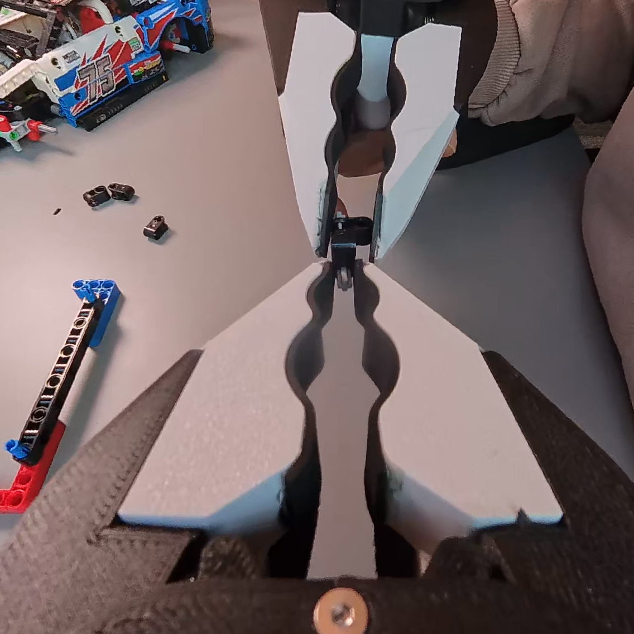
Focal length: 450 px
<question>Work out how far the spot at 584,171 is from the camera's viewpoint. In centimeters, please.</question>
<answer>31.5</answer>
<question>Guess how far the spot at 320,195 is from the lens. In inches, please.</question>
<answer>6.3</answer>
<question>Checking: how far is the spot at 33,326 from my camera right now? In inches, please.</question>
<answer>9.8</answer>
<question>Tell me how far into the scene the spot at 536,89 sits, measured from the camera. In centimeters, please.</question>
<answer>28.6</answer>
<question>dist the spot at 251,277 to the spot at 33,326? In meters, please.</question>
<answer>0.117</answer>
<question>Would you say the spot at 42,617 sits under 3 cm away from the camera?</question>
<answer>no</answer>
